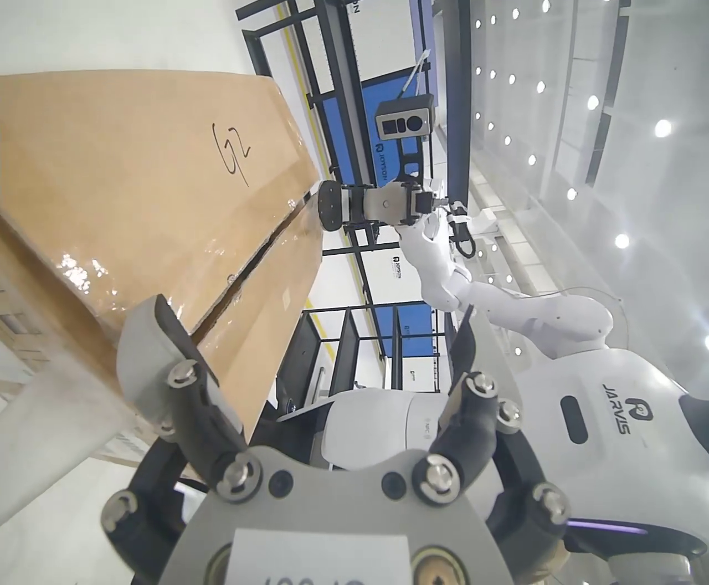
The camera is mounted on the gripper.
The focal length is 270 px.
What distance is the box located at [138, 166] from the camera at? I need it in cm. ~12.3 centimeters
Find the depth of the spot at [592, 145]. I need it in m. ~3.408 meters
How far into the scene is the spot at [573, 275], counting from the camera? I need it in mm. ~4304 millimeters
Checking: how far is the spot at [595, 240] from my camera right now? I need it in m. ~4.031 meters
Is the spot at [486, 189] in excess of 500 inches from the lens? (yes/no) no
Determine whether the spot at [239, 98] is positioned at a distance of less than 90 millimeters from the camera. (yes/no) no
